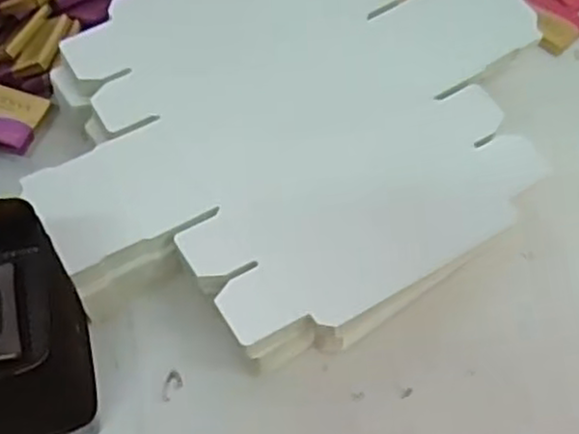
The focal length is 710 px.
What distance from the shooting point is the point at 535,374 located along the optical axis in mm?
298

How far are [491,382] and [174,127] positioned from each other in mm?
174

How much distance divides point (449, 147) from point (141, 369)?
6.43 inches

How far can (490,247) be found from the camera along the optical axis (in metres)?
0.328

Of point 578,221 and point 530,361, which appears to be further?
point 578,221

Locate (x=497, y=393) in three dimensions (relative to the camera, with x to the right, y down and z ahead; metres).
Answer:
(0.085, 0.073, 0.292)

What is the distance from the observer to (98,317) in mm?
300

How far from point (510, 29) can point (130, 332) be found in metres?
0.224

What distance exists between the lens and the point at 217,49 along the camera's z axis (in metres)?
0.332

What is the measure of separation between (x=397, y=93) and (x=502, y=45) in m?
0.056

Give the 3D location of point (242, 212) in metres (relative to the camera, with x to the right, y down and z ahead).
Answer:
(-0.020, -0.002, 0.296)

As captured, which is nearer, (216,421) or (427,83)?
(216,421)

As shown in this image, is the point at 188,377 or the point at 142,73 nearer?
the point at 188,377

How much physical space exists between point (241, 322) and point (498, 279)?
12.5 centimetres

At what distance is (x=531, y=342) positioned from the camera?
1.002 feet

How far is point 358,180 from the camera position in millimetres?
309

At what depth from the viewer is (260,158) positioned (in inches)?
12.22

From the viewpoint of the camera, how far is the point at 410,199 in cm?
30.4

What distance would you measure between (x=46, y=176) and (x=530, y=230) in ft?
0.719

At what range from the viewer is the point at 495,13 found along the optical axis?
1.120 feet

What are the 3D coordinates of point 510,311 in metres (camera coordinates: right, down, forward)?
(0.097, 0.042, 0.313)
